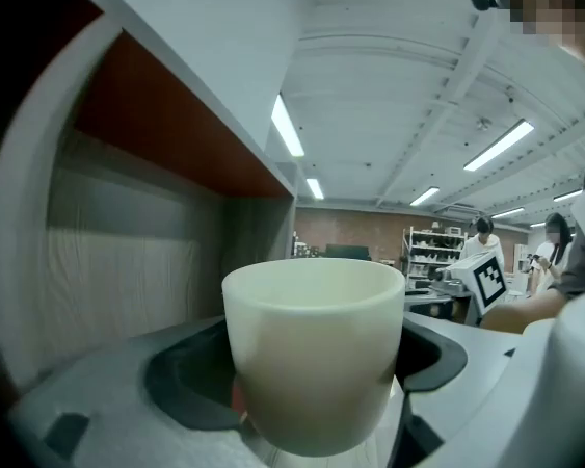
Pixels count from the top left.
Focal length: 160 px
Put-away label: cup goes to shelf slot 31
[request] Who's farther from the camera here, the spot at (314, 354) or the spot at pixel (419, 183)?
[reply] the spot at pixel (419, 183)
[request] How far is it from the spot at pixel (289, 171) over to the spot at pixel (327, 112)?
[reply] approx. 204 cm
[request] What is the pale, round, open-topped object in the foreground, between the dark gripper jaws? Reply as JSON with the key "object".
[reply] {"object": "cup"}
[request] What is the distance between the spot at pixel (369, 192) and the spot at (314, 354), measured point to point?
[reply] approx. 426 cm
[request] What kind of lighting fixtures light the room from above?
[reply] Long, bright ceiling strip lights
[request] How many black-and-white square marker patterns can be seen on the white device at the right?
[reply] There is one black-and-white square marker pattern.
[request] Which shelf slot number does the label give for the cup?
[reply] Slot 31
